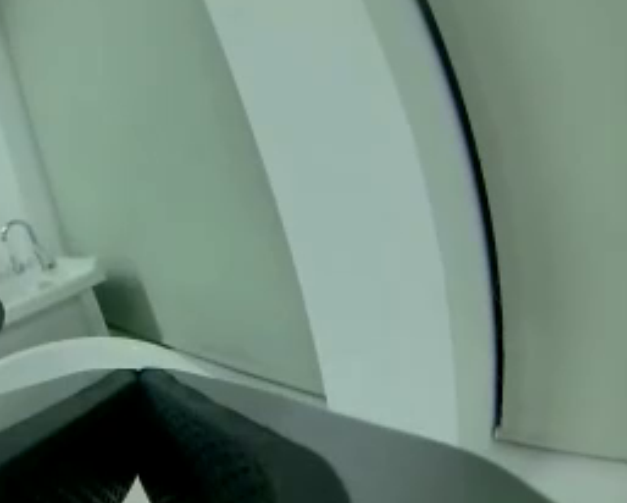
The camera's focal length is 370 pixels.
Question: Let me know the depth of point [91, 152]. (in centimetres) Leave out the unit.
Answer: 112.8

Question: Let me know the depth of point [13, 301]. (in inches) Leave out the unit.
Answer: 35.0

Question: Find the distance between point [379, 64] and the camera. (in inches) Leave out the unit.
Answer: 14.8

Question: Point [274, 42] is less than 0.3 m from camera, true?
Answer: no

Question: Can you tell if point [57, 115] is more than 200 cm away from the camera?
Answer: no

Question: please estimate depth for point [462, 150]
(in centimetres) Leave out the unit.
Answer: 50.1

